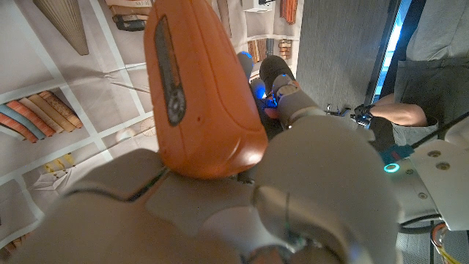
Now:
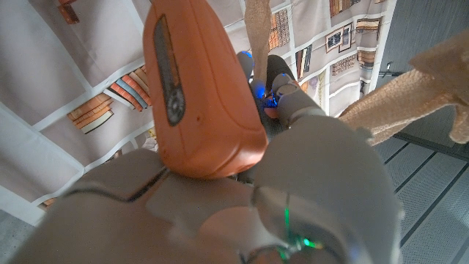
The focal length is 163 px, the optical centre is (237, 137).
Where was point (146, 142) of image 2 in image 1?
[41, 179]
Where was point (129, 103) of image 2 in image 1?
[16, 133]
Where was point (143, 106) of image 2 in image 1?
[38, 137]
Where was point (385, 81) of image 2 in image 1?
hidden
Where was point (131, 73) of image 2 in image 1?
[23, 99]
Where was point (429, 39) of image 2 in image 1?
[325, 87]
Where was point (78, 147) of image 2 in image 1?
out of view
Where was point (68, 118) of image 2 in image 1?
out of view
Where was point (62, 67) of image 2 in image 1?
out of view
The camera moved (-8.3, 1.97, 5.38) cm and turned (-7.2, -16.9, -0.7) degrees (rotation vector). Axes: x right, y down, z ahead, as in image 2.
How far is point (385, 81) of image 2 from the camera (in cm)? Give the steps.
Match in image 1: hidden, so can't triangulate
Depth ≈ 169.3 cm
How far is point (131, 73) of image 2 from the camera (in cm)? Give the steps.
Match in image 1: (23, 99)
Lens distortion: small, but non-square pixels can throw off triangulation
Depth ≈ 47.2 cm
